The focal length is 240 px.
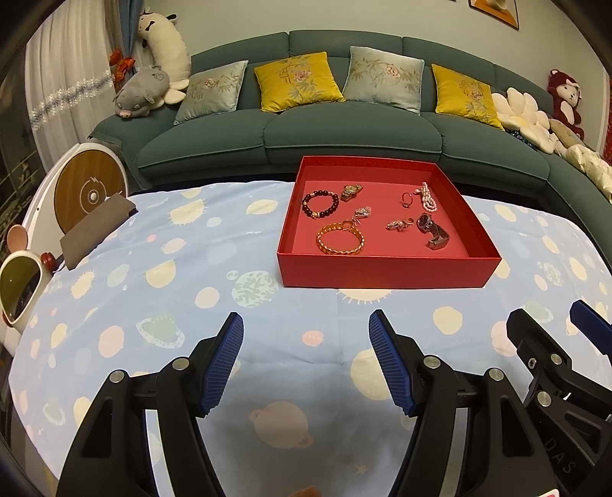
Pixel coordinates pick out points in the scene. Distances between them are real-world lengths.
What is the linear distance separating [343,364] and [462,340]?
0.122 metres

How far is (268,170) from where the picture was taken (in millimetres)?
951

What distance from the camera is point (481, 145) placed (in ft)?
2.311

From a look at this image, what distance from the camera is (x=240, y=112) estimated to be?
100.4 cm

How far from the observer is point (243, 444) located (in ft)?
0.456

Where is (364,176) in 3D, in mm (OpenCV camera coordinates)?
(101, -141, 393)

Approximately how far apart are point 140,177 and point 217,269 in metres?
1.143

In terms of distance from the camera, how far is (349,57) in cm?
101.3

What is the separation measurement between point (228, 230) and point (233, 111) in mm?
1060

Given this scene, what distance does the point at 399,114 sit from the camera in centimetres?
84.7

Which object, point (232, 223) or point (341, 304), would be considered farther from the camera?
point (232, 223)

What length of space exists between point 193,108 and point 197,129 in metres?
0.316

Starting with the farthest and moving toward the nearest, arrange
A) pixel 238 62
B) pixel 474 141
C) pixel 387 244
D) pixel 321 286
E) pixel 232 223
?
pixel 238 62 → pixel 474 141 → pixel 232 223 → pixel 387 244 → pixel 321 286

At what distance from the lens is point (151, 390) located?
0.062 m

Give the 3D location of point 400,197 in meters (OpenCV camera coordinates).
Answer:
(0.155, -0.100, 0.365)

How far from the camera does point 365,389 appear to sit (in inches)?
6.67

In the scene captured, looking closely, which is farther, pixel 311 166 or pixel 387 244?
pixel 311 166
